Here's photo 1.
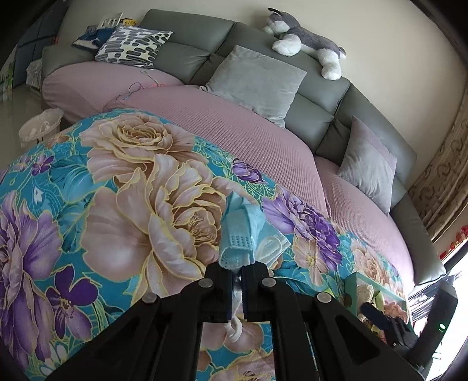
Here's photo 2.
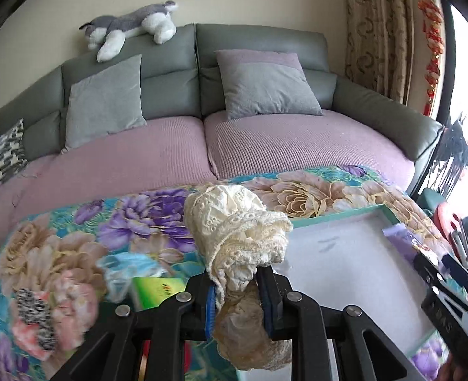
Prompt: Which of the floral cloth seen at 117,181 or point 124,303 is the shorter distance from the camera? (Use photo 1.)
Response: point 124,303

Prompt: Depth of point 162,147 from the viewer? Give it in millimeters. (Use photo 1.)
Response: 290

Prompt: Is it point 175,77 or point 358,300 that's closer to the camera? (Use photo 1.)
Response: point 358,300

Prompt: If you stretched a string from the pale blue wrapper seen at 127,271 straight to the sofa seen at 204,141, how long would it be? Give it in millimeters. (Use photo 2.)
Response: 539

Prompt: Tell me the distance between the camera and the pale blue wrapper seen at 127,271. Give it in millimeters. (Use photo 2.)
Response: 162

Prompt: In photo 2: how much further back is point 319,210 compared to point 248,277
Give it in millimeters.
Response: 221

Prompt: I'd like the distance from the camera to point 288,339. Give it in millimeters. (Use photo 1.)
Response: 42

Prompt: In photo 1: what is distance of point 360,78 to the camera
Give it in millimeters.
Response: 782

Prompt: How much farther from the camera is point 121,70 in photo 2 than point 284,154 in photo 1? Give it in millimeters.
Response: 150

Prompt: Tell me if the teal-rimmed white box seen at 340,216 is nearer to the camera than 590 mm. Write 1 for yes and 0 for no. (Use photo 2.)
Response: 1

